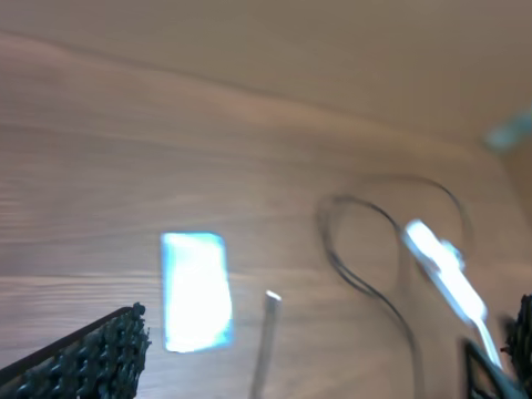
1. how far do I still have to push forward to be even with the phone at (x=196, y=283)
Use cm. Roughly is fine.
32 cm.
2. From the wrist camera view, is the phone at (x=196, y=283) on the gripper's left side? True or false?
True.
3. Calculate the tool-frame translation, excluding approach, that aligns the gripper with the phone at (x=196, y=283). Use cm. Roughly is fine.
17 cm to the left, then 25 cm down.
